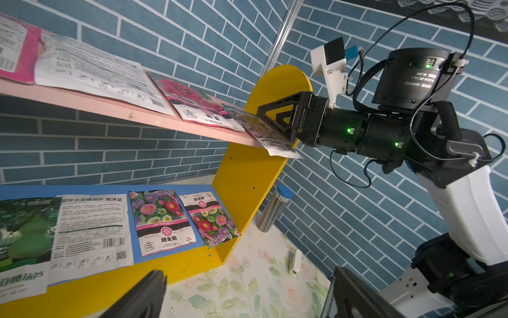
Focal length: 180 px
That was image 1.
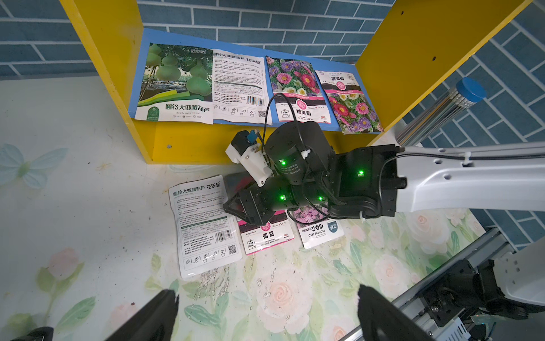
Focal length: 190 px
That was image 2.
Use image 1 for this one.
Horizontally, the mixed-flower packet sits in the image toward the left.
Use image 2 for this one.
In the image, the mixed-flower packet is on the right.
